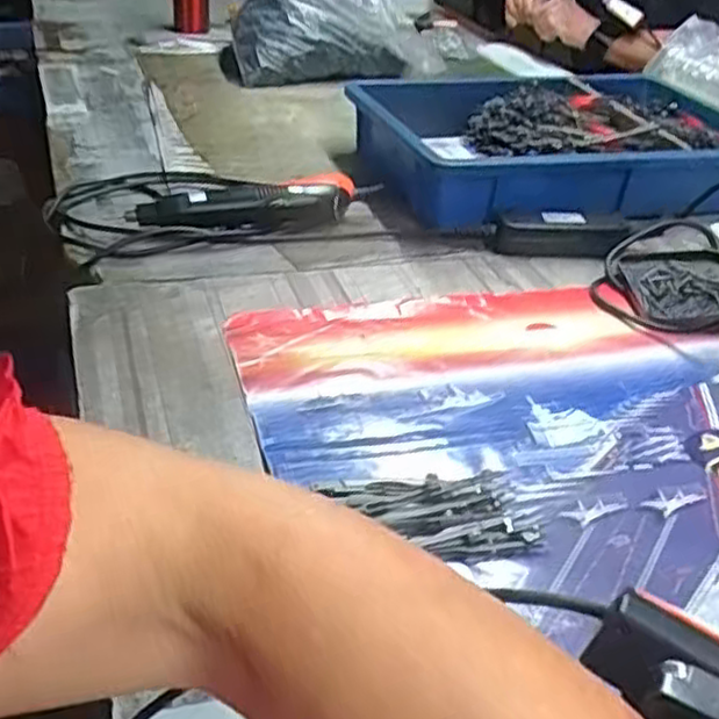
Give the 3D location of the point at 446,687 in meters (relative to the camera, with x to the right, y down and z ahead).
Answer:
(0.023, 0.086, 0.215)

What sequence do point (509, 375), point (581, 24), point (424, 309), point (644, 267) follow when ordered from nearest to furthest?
1. point (509, 375)
2. point (424, 309)
3. point (644, 267)
4. point (581, 24)

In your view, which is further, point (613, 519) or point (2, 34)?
point (2, 34)

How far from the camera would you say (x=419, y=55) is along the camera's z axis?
1237 millimetres

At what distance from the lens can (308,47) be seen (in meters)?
1.183

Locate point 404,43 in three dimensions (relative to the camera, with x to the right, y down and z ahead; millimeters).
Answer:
(69, -478, 1234)

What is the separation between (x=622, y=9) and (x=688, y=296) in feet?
2.377

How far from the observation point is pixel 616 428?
21.93 inches

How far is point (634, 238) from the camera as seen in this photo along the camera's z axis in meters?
0.778

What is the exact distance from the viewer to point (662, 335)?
26.05 inches

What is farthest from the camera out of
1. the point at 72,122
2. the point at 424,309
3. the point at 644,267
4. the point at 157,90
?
the point at 157,90

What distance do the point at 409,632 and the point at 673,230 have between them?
68.2cm

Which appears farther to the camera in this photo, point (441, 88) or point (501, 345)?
point (441, 88)

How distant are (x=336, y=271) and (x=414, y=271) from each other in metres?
0.072

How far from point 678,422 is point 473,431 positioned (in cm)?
15.1

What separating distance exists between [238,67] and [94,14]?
53.6 cm

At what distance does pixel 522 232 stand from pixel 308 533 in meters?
0.587

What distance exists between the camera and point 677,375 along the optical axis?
0.625 m

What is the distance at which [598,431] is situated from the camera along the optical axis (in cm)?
55.2

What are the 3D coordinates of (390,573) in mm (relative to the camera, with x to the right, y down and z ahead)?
(9, 61, 233)

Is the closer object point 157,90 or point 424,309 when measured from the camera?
point 424,309

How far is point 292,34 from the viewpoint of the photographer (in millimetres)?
1169

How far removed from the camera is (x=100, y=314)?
624 millimetres
